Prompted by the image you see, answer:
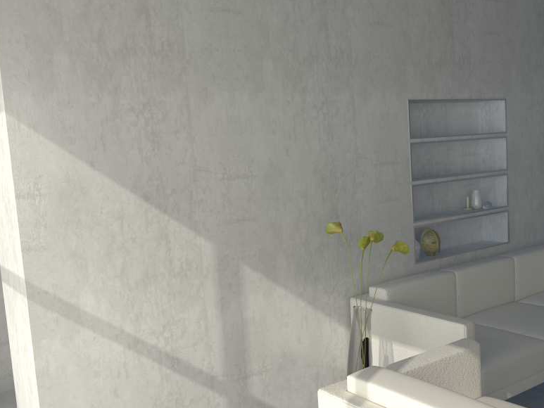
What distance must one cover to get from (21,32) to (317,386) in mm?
2241

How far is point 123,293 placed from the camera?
2751 millimetres

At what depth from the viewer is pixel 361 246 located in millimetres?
3116

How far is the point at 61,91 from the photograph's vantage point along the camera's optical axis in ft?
8.47

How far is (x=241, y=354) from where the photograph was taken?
3095 millimetres

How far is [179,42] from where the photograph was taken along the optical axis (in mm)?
2858

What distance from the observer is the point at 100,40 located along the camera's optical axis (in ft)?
8.73

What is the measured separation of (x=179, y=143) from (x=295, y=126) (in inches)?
26.2

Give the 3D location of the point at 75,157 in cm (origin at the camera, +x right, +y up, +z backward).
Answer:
(-81, 19, -262)

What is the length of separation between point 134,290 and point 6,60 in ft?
3.51

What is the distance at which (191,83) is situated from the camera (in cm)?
290

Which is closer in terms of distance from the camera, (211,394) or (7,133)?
(7,133)

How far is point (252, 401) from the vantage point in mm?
3142

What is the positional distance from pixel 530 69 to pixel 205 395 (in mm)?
3116

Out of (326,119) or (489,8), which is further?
(489,8)

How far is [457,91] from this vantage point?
3.91 meters

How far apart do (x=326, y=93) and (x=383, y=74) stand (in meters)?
0.44

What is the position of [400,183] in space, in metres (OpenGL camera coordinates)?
(0.76, 0.12, -3.66)

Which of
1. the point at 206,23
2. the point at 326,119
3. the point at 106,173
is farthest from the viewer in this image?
the point at 326,119

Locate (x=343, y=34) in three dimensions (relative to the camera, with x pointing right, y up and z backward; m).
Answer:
(0.38, 0.92, -3.38)

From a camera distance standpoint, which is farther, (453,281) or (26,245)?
(453,281)

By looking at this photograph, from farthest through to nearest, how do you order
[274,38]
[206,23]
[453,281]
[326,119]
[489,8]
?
[489,8], [453,281], [326,119], [274,38], [206,23]

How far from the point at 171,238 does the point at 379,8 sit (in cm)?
177
